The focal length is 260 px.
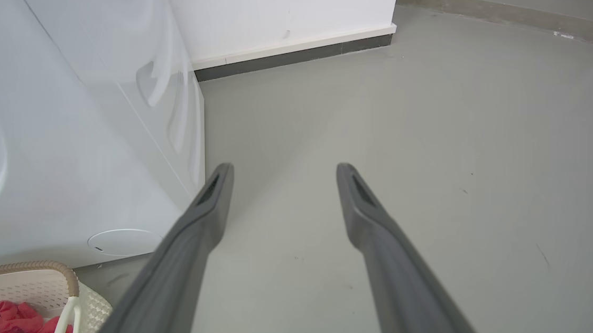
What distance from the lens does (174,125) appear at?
443 mm

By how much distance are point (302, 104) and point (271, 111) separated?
0.306 feet

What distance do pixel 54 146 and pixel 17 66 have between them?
3.59 inches

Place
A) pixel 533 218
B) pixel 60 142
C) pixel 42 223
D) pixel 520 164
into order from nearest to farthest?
pixel 60 142, pixel 42 223, pixel 533 218, pixel 520 164

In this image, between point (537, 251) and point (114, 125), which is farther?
point (537, 251)

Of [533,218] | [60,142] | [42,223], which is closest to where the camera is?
[60,142]

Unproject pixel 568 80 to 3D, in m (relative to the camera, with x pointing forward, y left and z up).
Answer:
(0.762, -0.803, 0.253)

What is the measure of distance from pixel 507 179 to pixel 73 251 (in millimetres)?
844

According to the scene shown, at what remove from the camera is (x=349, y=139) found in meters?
0.665

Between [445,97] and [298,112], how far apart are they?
1.367 ft

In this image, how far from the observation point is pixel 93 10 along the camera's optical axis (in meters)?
0.236

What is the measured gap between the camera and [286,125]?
2.327ft

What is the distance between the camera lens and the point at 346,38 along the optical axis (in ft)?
2.802

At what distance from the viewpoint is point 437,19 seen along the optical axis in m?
1.026

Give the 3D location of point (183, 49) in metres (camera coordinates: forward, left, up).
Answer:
(0.668, 0.305, 0.316)

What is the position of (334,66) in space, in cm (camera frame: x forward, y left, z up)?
(86.5, -12.6, 33.5)

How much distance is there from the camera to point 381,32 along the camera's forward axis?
2.847ft

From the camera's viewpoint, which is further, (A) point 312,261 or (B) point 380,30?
(B) point 380,30

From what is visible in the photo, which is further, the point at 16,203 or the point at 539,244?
the point at 539,244

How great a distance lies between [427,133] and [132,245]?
686mm

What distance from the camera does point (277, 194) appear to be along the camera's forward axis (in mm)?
577

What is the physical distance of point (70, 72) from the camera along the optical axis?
19.3 centimetres

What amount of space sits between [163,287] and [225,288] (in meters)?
0.454
